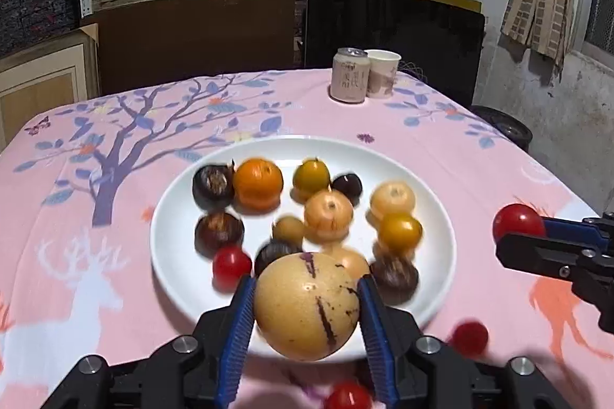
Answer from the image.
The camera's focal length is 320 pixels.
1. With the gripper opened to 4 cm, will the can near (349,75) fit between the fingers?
no
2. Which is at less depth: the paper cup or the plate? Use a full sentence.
From the camera's viewpoint, the closer of the paper cup and the plate is the plate.
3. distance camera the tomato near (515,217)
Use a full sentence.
From the viewpoint of this photo, the tomato near (515,217) is 13.9 cm away.
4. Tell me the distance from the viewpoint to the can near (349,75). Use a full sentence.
The can near (349,75) has a depth from the camera of 52.0 cm.
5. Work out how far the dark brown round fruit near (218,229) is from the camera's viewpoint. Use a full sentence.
From the look of it, the dark brown round fruit near (218,229) is 25.3 cm from the camera.
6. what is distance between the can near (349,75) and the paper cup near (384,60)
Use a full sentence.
The direct distance between the can near (349,75) and the paper cup near (384,60) works out to 7.6 cm.
